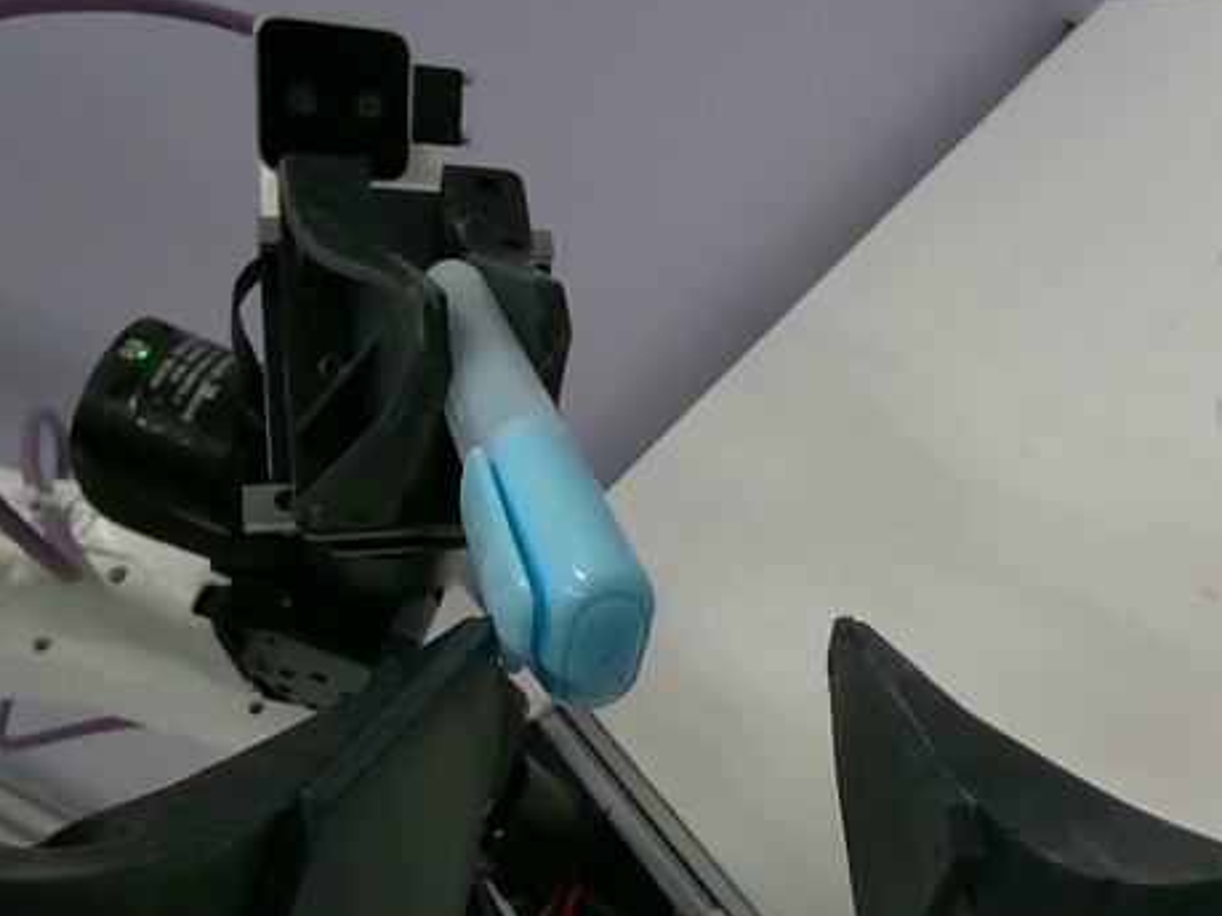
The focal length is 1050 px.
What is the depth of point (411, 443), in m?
0.207
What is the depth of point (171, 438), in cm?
31.3
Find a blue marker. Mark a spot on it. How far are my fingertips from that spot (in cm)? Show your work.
Where the fingertips would meet: at (661, 648), depth ≈ 14.9 cm
Blue marker: at (568, 595), depth ≈ 13.1 cm
Forward = object depth − fingertip depth = 13.1 − 14.9 = -1.8 cm
Right of the fingertips ≈ -1.1 cm
Down from the fingertips ≈ -0.9 cm
Distance = √(forward² + right² + down²) = √((-1.8)² + (-1.1)² + (-0.9)²) = 2.3 cm
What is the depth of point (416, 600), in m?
0.374
